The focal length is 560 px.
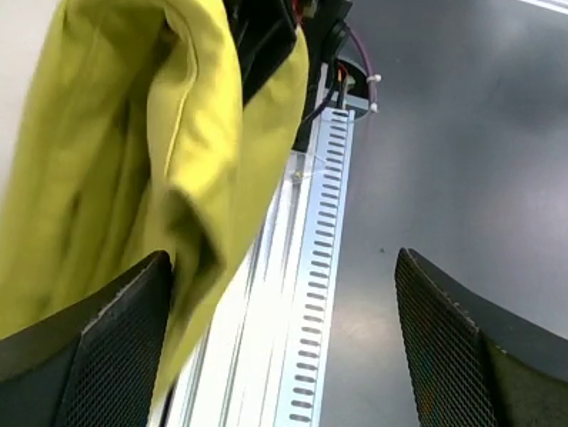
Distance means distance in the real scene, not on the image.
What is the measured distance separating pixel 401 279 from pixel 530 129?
0.621 metres

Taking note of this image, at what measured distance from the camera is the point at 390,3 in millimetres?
744

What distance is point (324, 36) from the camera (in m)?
0.529

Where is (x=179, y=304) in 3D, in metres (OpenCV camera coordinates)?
(-0.028, 0.024, 0.150)

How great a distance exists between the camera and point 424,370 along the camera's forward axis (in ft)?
0.409

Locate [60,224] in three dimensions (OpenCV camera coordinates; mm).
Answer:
(-66, 3, 166)

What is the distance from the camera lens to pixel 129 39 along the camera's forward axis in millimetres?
152

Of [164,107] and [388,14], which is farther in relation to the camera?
[388,14]

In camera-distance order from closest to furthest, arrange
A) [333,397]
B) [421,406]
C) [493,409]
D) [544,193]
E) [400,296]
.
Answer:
[493,409] → [421,406] → [400,296] → [333,397] → [544,193]

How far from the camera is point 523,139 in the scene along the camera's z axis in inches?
26.86

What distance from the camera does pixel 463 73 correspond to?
2.335 ft

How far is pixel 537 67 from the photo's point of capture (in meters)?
0.745

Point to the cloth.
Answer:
(143, 133)

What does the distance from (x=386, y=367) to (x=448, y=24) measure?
0.478 m

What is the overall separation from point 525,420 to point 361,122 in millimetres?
591

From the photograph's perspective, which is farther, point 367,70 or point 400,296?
point 367,70

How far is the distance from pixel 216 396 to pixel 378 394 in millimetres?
147

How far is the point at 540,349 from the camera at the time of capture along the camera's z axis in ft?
0.276
